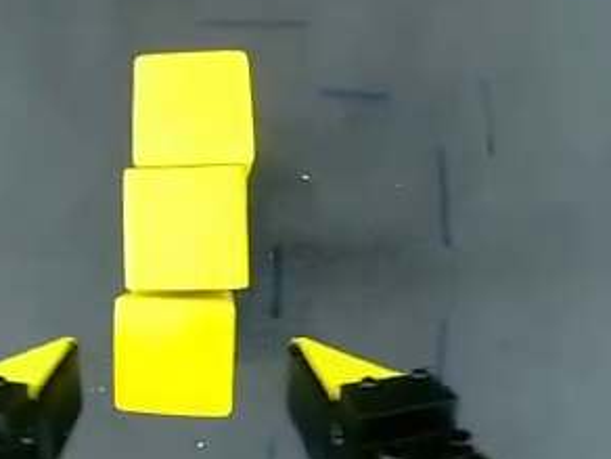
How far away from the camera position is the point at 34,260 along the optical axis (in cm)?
17.5

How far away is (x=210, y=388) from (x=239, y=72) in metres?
0.080

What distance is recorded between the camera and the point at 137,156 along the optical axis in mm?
102

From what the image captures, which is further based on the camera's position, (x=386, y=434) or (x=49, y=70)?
(x=49, y=70)

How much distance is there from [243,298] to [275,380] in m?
0.041

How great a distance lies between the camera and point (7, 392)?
6.8cm

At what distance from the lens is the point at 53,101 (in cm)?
17.9

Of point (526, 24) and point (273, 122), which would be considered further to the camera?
point (526, 24)

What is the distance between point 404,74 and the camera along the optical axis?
209 millimetres

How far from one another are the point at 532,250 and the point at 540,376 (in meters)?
0.072

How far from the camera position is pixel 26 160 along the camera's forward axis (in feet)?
0.575

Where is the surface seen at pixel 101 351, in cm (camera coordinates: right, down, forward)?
(-8.9, 5.7, 17.9)

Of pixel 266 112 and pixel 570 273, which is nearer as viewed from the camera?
pixel 266 112

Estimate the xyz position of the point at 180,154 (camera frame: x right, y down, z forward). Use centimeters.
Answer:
(-3.0, -1.8, 10.3)

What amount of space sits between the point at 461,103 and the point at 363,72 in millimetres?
55

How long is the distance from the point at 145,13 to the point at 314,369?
18.1cm

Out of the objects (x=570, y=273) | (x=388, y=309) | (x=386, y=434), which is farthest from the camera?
(x=570, y=273)

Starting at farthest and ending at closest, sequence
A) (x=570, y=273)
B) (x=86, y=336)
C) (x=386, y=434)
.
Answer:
(x=570, y=273), (x=86, y=336), (x=386, y=434)

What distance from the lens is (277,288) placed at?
0.194 m

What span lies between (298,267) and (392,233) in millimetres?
47

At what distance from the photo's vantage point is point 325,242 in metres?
0.199

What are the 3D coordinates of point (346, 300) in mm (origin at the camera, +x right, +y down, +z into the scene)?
(19, 32, 199)

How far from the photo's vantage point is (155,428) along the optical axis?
0.182 meters
